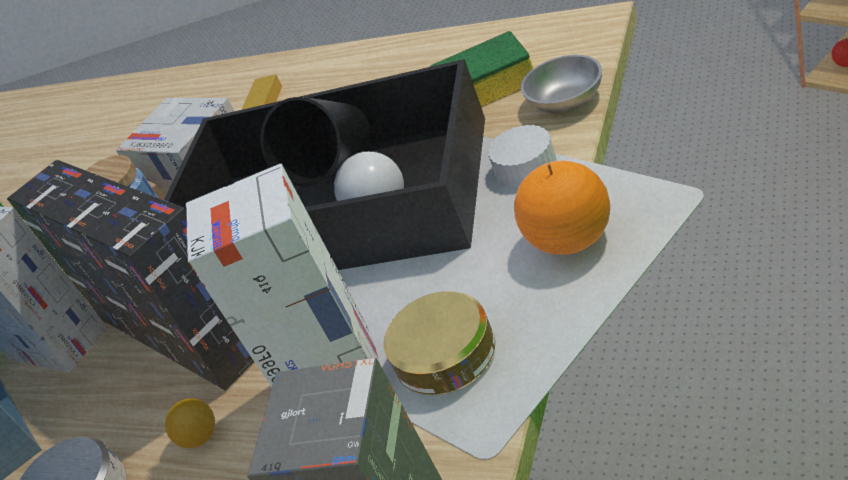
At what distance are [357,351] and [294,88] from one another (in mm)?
554

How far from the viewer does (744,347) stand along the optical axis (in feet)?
5.768

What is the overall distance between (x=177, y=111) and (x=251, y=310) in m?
0.515

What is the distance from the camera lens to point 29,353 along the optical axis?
0.919 m

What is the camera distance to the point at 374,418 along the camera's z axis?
0.504 meters

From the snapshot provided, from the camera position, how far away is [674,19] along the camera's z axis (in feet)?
8.698

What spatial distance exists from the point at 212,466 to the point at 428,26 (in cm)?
250.0

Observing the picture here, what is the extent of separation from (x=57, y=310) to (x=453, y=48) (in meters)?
0.537

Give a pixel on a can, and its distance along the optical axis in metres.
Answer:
(439, 343), 0.728 metres

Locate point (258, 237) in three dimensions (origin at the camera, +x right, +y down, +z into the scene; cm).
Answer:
(-11.1, -0.2, 63.9)

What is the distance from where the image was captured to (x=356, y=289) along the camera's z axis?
862mm

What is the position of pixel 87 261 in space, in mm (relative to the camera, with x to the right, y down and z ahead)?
(-289, 18, 816)

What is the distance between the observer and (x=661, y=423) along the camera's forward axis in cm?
169.5

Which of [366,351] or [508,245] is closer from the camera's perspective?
[366,351]

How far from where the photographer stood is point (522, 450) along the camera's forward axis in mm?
678

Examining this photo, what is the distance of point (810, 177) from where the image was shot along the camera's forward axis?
2026 millimetres

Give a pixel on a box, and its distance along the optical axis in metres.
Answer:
(132, 266), 0.730 metres

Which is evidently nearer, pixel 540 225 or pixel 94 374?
pixel 540 225

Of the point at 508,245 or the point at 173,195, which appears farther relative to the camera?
the point at 173,195
